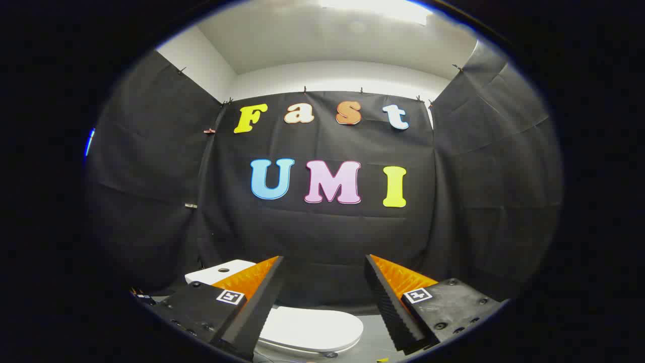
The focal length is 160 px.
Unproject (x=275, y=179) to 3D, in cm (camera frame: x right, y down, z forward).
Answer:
(-34.3, -6.8, 106.9)

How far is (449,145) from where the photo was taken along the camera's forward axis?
867 mm

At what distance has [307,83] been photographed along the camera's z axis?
53.52 inches

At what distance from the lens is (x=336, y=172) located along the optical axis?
1.057 metres

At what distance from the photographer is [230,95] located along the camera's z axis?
4.794 feet

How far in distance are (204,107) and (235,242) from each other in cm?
144.1

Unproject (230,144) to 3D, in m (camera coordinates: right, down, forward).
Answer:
(-0.809, -0.418, 1.166)

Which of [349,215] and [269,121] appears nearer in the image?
[349,215]

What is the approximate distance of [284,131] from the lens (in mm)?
1174

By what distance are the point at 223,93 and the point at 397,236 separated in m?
2.467

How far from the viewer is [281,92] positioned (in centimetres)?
136.3

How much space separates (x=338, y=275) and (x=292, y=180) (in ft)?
2.498

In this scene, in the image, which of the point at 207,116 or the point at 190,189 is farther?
the point at 207,116

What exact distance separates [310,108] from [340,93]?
1.084 ft

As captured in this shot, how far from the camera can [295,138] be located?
1148mm

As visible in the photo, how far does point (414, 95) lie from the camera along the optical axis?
3.883 feet

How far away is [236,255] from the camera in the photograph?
96.5cm

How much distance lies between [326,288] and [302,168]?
36.58 inches

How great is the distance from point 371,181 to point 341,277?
72.7cm

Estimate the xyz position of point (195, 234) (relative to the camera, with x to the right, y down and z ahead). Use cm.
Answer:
(-104.4, 42.5, 95.4)
